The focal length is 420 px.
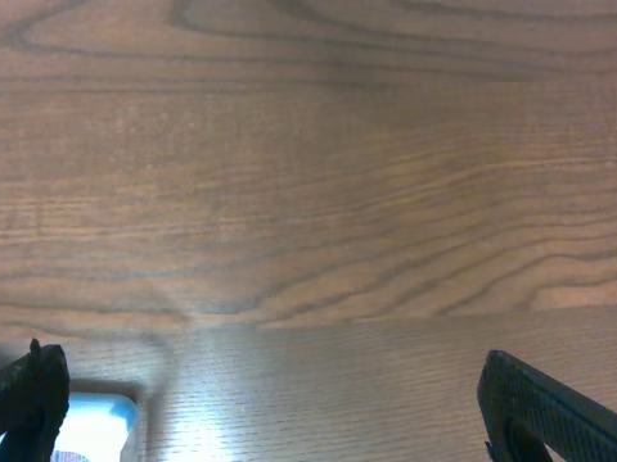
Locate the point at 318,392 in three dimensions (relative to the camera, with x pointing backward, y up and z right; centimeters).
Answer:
(-33.2, -12.8, 0.7)

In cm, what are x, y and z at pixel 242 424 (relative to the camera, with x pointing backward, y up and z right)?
(-32.3, -15.2, -5.2)

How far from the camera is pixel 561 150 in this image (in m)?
0.367

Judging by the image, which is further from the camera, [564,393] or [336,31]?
[336,31]

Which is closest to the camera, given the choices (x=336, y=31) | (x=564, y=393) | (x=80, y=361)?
(x=564, y=393)

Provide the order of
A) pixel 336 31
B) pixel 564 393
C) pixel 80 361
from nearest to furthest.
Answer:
pixel 564 393
pixel 80 361
pixel 336 31

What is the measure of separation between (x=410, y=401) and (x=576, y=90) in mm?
296

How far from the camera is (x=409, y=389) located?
341 millimetres

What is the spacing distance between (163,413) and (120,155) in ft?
0.678

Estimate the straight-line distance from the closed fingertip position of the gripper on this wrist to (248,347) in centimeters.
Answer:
24.2

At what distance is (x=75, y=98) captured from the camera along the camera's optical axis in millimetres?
318

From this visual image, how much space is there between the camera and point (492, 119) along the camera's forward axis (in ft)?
1.184

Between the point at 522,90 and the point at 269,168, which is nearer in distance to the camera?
the point at 269,168

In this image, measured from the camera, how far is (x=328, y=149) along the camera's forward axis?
0.342m

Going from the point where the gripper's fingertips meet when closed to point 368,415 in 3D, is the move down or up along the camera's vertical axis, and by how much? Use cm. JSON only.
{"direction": "down", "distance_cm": 11.2}

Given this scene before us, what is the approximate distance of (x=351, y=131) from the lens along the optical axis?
0.345m

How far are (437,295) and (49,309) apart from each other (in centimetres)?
30.9

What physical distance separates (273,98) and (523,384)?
0.298m

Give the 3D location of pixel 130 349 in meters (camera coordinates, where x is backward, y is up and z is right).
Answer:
(-0.315, -0.093, -0.139)

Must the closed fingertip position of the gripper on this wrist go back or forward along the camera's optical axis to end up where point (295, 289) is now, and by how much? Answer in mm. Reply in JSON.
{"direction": "forward", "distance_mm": 239}

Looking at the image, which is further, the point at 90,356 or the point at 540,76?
the point at 540,76

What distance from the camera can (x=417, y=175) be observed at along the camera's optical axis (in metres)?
0.350

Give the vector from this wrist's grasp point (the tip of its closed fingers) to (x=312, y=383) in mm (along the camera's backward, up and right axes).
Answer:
(-237, -86, 11)

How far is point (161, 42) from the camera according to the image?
1.079ft

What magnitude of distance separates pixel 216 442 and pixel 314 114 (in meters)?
0.272

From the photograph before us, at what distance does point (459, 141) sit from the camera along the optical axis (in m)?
0.356

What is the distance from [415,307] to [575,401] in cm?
27.6
